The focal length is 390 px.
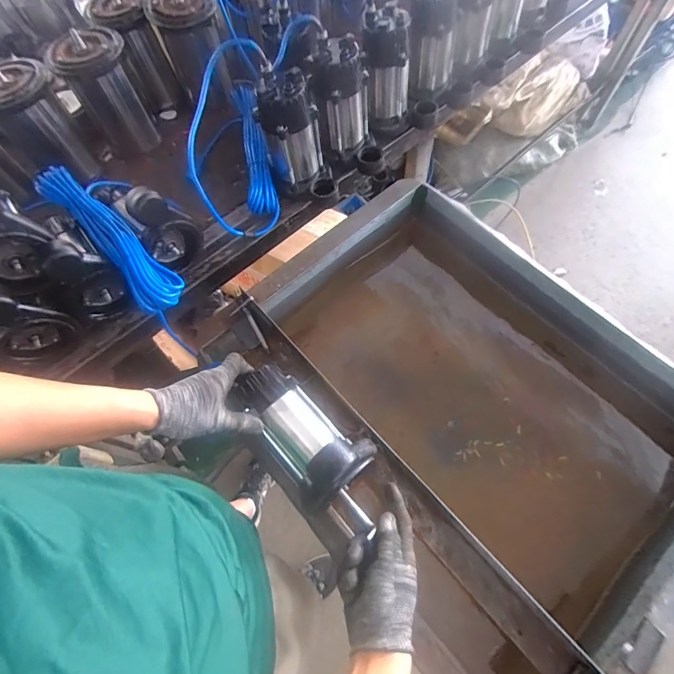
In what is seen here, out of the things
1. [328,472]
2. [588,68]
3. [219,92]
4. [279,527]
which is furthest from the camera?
[588,68]

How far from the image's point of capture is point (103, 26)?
0.743 m

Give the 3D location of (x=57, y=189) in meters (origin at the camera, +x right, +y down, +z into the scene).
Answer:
(-0.481, -0.253, 0.671)

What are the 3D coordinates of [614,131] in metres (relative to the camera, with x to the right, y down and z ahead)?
(1.241, -0.921, 1.748)

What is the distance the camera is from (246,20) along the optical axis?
811 millimetres

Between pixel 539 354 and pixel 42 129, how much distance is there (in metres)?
1.046

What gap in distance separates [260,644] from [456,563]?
273mm

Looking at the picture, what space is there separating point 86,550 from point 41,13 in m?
1.328

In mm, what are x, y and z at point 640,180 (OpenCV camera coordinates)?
(1272, -657, 1636)

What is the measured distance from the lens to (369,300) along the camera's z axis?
84.0 centimetres

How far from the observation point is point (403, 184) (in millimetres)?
781

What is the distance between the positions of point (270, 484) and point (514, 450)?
813 mm

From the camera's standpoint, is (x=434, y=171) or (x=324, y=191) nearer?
(x=324, y=191)

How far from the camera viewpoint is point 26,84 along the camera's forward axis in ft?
2.229

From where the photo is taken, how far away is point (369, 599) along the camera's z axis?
1.353ft

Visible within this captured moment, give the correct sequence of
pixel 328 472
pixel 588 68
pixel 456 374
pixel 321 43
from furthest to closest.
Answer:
pixel 588 68, pixel 456 374, pixel 321 43, pixel 328 472

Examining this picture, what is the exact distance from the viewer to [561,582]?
66.5 cm

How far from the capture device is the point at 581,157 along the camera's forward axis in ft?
5.564

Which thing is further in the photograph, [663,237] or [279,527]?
[663,237]

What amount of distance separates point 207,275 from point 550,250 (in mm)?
1396

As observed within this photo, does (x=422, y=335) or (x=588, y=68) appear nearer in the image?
(x=422, y=335)

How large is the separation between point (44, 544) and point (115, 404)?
0.192 meters

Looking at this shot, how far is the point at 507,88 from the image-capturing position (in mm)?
1407
